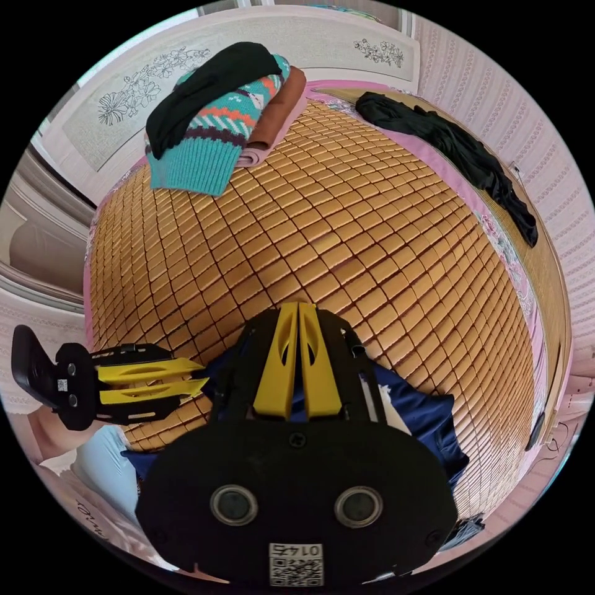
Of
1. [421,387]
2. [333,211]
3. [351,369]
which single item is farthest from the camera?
[333,211]

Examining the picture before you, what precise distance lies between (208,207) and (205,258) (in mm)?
91

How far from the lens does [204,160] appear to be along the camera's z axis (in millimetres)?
180

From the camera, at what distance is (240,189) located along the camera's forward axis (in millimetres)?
226

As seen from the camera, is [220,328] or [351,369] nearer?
[351,369]

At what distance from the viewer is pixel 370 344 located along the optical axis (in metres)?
0.175

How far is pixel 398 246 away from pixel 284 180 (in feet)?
0.621

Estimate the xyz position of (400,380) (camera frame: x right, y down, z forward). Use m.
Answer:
(0.107, 0.080, 0.153)

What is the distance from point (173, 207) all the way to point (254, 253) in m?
0.199

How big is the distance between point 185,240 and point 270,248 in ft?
0.449

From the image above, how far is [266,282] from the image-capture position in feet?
0.636

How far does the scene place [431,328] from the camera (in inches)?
6.87

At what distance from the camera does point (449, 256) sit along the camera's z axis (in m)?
0.190

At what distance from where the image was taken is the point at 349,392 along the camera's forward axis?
6.3cm

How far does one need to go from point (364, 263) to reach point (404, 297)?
6.3 cm

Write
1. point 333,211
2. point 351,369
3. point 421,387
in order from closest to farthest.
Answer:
point 351,369
point 421,387
point 333,211

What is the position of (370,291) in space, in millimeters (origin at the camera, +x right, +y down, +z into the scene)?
(82, -13, 185)

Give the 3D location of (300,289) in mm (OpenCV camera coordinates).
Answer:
(4, -16, 190)

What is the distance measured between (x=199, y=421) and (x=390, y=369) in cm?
23.4

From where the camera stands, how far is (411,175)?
221 millimetres

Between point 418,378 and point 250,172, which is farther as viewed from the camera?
point 250,172

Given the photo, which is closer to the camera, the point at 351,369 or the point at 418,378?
the point at 351,369

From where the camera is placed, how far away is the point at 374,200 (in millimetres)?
210
